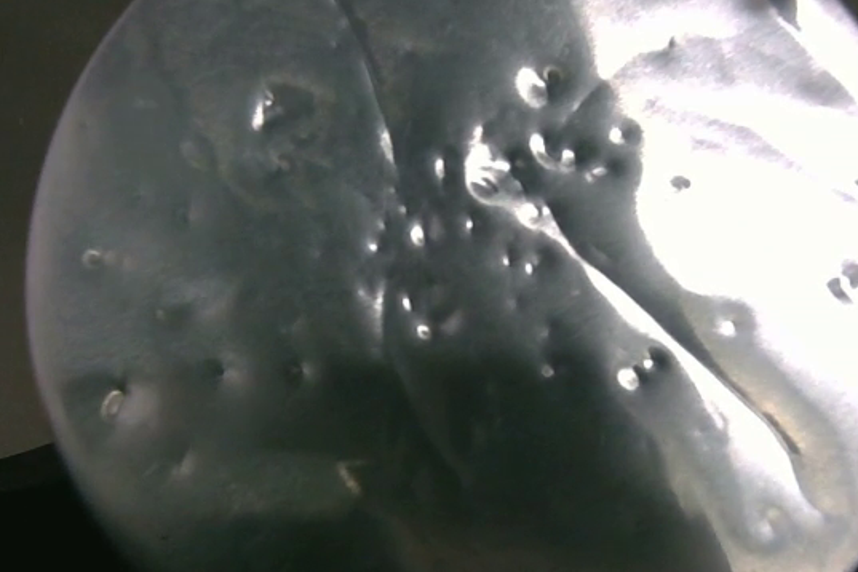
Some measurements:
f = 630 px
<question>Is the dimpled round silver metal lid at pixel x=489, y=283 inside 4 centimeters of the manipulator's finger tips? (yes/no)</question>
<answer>No</answer>
